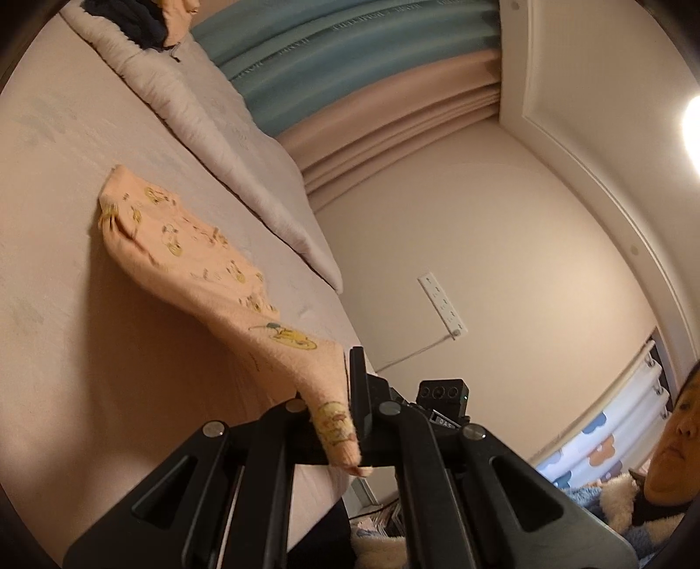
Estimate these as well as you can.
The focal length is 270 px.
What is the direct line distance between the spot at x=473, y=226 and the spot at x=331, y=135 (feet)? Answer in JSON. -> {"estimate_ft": 3.3}
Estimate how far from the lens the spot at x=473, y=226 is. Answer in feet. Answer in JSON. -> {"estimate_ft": 5.0}
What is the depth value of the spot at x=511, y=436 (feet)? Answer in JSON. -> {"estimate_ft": 3.6}
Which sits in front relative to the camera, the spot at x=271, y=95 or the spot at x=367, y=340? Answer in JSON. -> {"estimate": "spot at x=271, y=95"}
